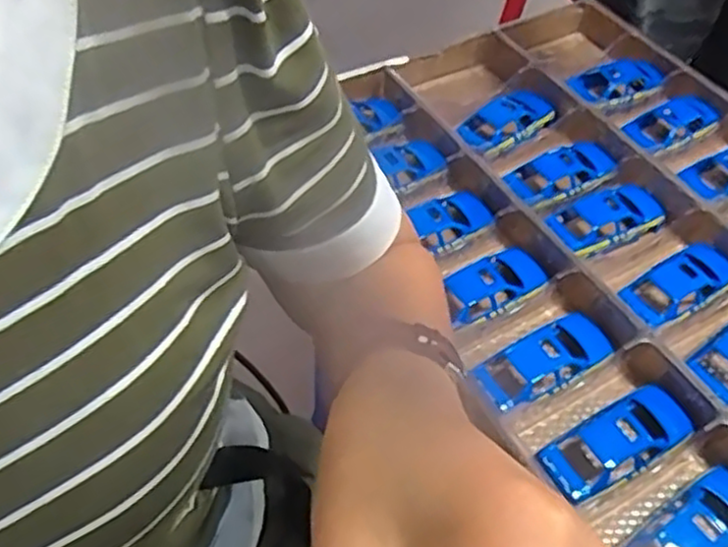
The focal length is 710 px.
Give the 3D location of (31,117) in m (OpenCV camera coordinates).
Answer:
(-0.097, -0.045, 0.207)

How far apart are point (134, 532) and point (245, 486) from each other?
6.95 inches

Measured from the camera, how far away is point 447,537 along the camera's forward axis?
14.5cm

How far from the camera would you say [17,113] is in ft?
0.67

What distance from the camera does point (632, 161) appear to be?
0.71 metres

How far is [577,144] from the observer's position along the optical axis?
745 millimetres

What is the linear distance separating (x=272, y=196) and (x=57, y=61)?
107 mm

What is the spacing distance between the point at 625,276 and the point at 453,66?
0.34 meters

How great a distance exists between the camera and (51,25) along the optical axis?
21.0 centimetres

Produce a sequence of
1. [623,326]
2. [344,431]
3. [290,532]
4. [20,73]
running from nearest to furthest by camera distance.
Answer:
1. [344,431]
2. [20,73]
3. [290,532]
4. [623,326]

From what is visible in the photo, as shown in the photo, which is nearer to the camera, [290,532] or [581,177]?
[290,532]

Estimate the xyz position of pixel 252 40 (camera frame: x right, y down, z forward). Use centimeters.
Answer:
(-4.1, -8.5, 26.1)

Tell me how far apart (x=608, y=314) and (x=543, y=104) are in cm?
28.9

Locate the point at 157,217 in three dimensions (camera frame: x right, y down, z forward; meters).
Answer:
(-0.073, -0.020, 0.253)

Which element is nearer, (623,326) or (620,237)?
(623,326)

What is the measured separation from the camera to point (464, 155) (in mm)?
692

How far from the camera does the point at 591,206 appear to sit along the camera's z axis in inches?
25.88

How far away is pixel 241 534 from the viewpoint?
0.45 metres

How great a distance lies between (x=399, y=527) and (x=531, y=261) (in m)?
0.50

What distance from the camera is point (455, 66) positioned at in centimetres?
84.8

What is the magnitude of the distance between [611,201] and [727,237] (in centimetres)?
10.4

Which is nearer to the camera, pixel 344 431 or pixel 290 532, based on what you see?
pixel 344 431

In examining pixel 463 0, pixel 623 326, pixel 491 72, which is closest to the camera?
pixel 623 326
